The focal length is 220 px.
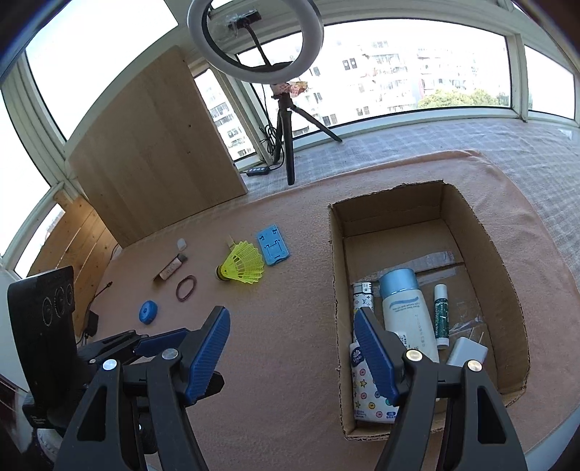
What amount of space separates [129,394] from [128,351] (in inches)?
4.87

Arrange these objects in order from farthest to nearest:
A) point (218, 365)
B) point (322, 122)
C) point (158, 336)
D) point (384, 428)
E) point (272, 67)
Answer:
point (322, 122)
point (272, 67)
point (218, 365)
point (158, 336)
point (384, 428)

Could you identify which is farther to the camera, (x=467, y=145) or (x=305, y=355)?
(x=467, y=145)

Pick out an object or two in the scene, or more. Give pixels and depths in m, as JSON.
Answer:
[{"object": "blue round disc", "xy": [148, 312], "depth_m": 0.351}, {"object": "open brown cardboard box", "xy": [428, 203], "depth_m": 0.251}, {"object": "white plug adapter", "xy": [466, 351], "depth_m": 0.138}, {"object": "green-labelled lip balm stick", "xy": [441, 315], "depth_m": 0.177}, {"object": "patterned slim tube", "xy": [363, 295], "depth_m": 0.233}, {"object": "pale blue cap", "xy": [398, 281], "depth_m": 0.209}]

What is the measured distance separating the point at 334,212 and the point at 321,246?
6.3 cm

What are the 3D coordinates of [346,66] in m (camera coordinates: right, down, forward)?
(0.137, -0.458, 0.399)

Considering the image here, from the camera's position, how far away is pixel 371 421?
5.24 inches

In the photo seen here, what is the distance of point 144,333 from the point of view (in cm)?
34.5

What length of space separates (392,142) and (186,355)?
0.54 m

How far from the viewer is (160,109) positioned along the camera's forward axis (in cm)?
36.1

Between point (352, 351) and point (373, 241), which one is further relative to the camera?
point (373, 241)

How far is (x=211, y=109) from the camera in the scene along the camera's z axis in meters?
0.47

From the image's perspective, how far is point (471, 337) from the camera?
0.527ft

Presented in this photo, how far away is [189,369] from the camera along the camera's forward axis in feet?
0.21

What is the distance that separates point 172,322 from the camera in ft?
1.10

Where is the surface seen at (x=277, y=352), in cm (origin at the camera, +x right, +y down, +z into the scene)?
(-1.6, 11.9, 24.4)

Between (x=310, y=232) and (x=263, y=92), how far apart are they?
38.3 cm

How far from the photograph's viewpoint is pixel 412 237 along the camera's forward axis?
0.26 m
